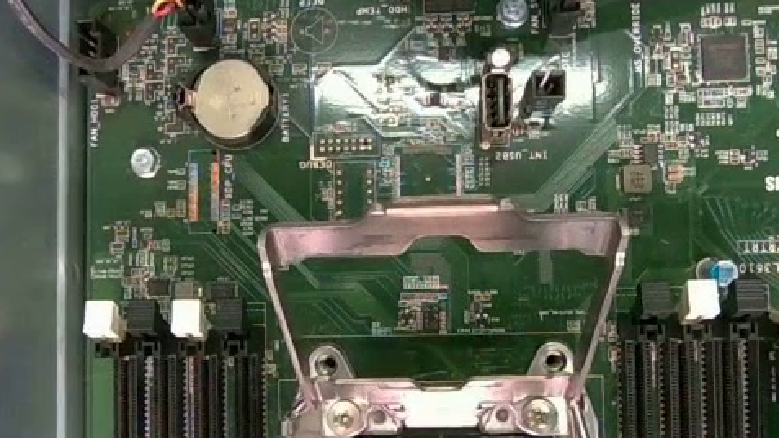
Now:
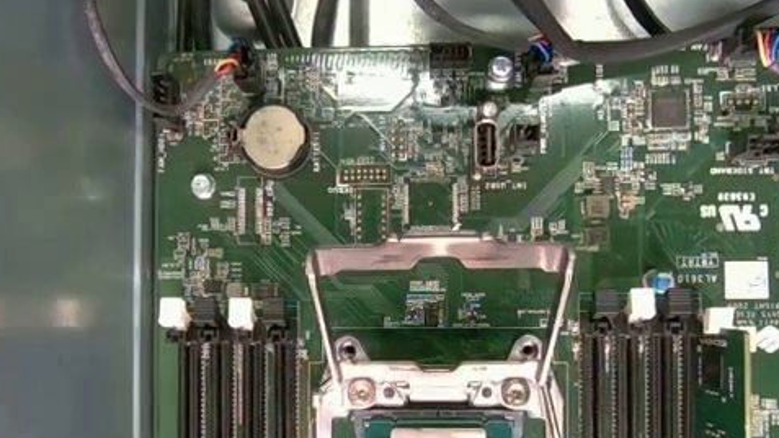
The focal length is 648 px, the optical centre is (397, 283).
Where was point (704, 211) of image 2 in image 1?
[771, 183]
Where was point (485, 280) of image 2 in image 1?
[499, 271]
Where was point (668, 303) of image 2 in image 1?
[735, 298]
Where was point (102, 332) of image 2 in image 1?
[11, 344]
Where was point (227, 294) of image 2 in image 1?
[175, 297]
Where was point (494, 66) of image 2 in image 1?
[504, 8]
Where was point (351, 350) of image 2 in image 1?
[332, 364]
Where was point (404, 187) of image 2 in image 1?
[394, 159]
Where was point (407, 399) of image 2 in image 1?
[402, 425]
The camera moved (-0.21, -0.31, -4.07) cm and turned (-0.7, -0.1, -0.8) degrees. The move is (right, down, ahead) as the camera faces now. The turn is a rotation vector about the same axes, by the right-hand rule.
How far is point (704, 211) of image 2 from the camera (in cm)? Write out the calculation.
Match in image 1: (771, 183)
Lens distortion: small
With the camera's turn undone = (771, 183) rotated by (0.7, 0.1, 0.8) degrees = (775, 180)
Shift in x = 775 - 704 = 71 px
Pixels from centre = 775 - 397 = 378 px
Depth = (focal length · move right - pixels from centre · move ahead) / shift = (648 · (-0.21) - 378 · (-4.07)) / 71 = (-136.08 - (-1538.46)) / 71 = 1402.38 / 71 = 19.8 cm
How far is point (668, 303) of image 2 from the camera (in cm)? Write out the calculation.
Match in image 1: (735, 298)
Lens distortion: small
With the camera's turn undone = (735, 298) rotated by (0.7, 0.1, 0.8) degrees = (736, 295)
Shift in x = 736 - 668 = 68 px
Pixels from centre = 736 - 397 = 339 px
Depth = (focal length · move right - pixels from centre · move ahead) / shift = (648 · (-0.21) - 339 · (-4.07)) / 68 = (-136.08 - (-1379.73)) / 68 = 1243.65 / 68 = 18.3 cm
